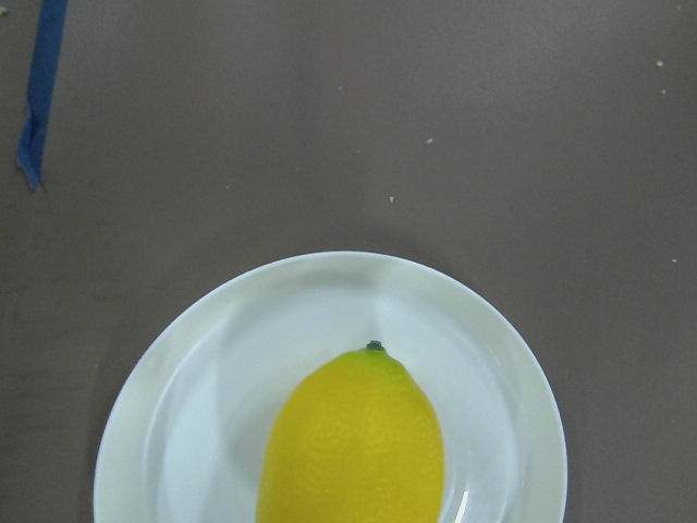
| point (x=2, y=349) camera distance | 19.6 centimetres |
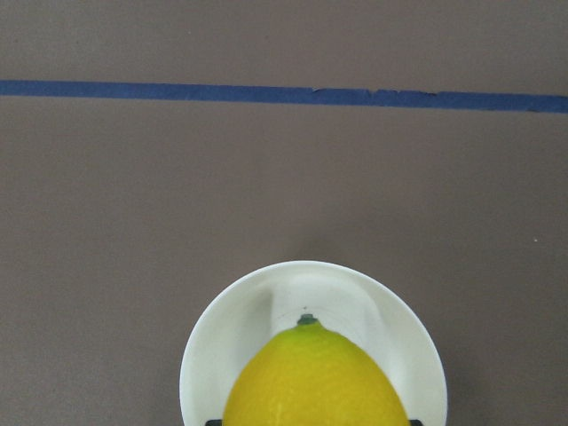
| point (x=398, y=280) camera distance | 22.9 centimetres |
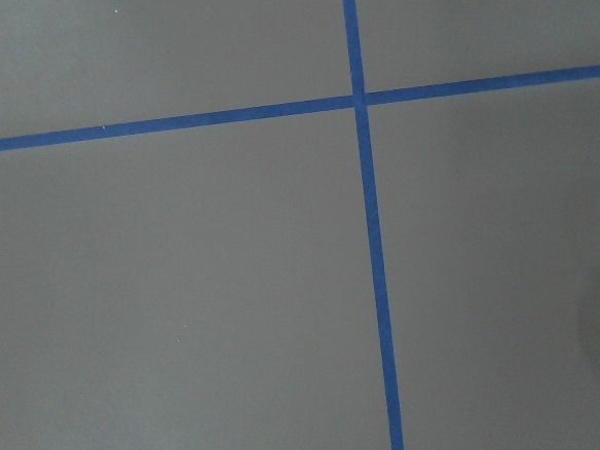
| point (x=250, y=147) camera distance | 38.3 centimetres |
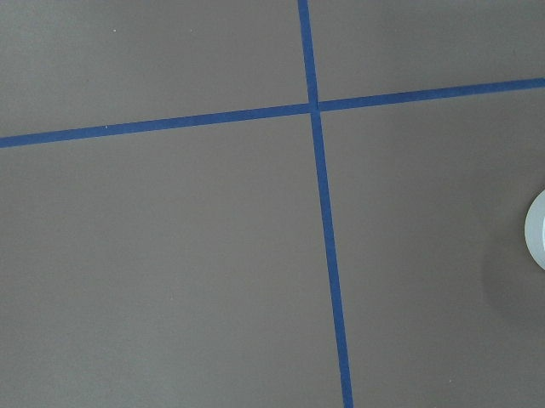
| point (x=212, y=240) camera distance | 39.8 centimetres |
